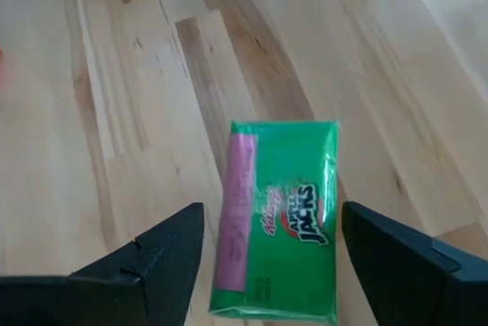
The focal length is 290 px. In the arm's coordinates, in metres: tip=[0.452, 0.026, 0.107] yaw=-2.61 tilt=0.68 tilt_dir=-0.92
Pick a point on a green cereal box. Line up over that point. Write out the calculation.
Green cereal box: pixel (276, 221)
Where the gripper would land: (276, 213)
Offset right in the picture ≈ 0.000 m
Offset up in the picture ≈ -0.004 m
Picture right, in the arm's axes = (cos(yaw), sin(yaw)) = (cos(-2.61), sin(-2.61)) = (-0.862, -0.507)
Picture up, in the arm's axes = (-sin(yaw), cos(yaw)) = (0.507, -0.862)
Move = offset right × picture right + offset up × picture up = 0.000 × (-0.862, -0.507) + (-0.004) × (0.507, -0.862) = (-0.002, 0.003) m
Target = tip + move = (0.452, 0.026) + (-0.002, 0.003) = (0.450, 0.029) m
Length of the move = √((-0.002)² + 0.003²) = 0.004 m
Lined up before moving (within 0.02 m)? 0.004 < 0.02, so yes
